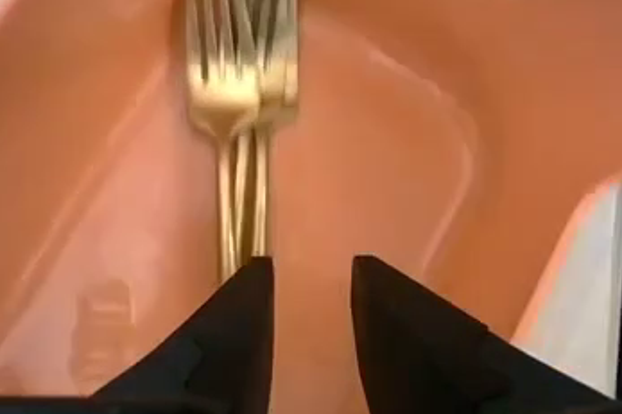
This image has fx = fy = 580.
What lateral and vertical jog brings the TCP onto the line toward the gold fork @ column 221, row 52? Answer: left: 0.02 m, up: 0.03 m
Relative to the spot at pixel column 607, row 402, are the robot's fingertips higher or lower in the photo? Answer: higher
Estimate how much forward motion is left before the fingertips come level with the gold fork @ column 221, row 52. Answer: 0.09 m
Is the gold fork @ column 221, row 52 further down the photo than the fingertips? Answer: no
